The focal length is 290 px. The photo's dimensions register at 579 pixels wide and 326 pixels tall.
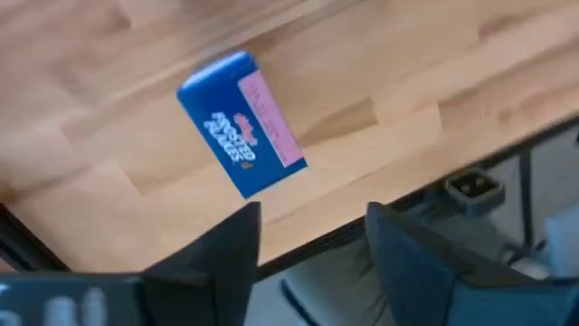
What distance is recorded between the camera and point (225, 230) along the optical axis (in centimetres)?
7.8

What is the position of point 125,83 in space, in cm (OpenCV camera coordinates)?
(-14.1, -6.9, 24.6)

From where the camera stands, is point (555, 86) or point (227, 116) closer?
point (227, 116)

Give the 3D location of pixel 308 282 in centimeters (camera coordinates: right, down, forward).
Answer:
(2.1, 14.9, 37.2)

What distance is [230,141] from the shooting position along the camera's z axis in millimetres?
159

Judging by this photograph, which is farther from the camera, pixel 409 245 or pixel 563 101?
pixel 563 101

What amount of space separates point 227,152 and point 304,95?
0.473 feet

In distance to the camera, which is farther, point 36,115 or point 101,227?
point 101,227

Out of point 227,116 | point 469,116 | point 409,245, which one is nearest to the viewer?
point 409,245

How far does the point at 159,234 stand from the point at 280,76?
203 mm

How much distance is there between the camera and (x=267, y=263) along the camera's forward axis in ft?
1.142

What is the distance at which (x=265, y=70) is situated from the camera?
0.267 meters

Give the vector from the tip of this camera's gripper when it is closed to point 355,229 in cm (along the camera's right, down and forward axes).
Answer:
(6.7, 5.9, 24.7)

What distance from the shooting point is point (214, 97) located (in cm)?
14.9

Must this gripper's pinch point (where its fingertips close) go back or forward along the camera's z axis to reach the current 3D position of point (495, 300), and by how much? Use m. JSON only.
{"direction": "back", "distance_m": 0.060}

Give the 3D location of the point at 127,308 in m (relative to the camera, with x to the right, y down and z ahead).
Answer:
(-0.020, 0.017, 0.035)

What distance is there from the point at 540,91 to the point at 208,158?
0.388m

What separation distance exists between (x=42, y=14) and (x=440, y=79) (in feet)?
1.168

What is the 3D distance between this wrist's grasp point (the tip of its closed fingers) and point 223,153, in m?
0.075

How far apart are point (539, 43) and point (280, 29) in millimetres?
289

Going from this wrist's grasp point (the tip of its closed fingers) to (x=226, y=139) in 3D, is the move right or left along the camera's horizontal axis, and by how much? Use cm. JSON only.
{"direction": "left", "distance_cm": 4.5}

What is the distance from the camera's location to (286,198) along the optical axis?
1.055 feet

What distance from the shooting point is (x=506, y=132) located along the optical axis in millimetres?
355

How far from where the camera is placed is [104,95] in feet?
0.807

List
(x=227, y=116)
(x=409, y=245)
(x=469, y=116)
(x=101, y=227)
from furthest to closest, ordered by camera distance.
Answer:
(x=469, y=116) → (x=101, y=227) → (x=227, y=116) → (x=409, y=245)

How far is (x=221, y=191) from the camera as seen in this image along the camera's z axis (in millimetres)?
302

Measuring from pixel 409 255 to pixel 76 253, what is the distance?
33.6cm
